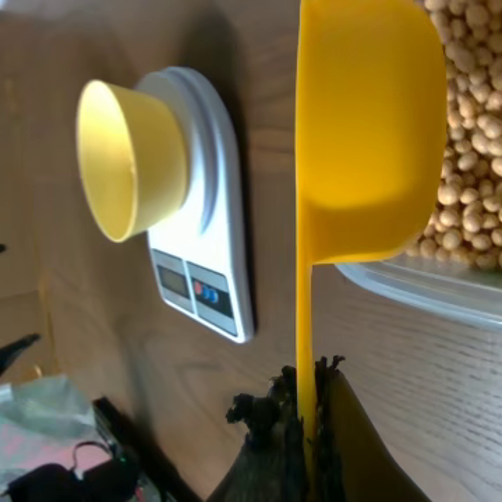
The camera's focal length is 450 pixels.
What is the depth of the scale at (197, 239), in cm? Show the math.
True size ≈ 21.6 cm
Edges: (182, 67), (204, 323)
Apparent size = √((204 - 182)² + (323 - 67)²) = 257 px
Distance = focal length · true size / apparent size = 450 · 21.6 / 257 = 37.8 cm
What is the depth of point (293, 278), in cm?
32.4
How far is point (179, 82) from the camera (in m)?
0.336
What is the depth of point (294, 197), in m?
0.309
